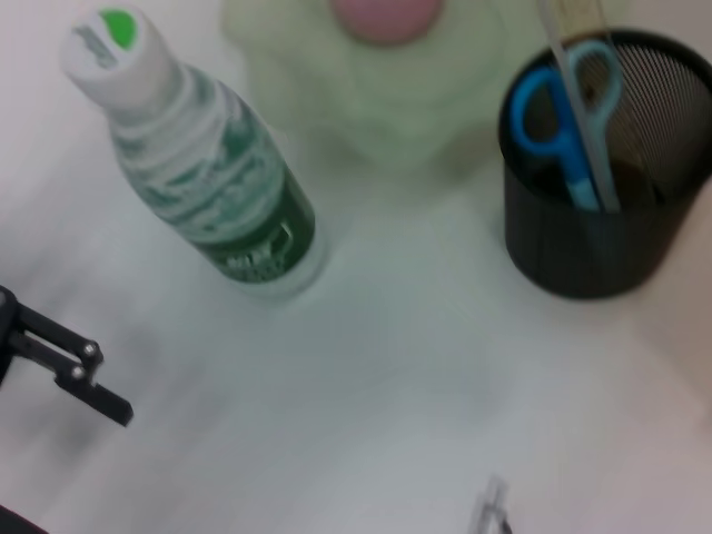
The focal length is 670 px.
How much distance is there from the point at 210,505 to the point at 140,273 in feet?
0.454

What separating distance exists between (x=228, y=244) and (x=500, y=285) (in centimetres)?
13.8

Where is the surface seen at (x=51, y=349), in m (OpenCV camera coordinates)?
(-0.135, 0.035, 0.294)

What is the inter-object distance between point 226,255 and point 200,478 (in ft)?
0.379

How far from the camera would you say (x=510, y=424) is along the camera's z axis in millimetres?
316

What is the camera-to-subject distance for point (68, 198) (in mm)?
423

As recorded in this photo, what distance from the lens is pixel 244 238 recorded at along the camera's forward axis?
0.973 ft

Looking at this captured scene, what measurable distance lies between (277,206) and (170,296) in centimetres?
11.7

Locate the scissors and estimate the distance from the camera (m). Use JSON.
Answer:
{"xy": [556, 117], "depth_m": 0.280}

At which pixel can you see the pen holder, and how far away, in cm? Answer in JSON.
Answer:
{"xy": [606, 223], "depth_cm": 25.5}

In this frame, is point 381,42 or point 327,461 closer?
point 327,461

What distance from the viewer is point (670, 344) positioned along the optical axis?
31.6 cm

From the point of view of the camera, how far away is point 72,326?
1.268 feet

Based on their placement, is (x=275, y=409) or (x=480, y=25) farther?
(x=480, y=25)

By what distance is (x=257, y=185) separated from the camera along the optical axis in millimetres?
281

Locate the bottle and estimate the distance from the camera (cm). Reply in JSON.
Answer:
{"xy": [206, 184], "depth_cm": 26.5}

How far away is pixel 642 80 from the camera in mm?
282

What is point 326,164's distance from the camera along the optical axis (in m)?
0.393

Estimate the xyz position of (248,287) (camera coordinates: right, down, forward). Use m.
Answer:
(-0.058, 0.010, 0.342)
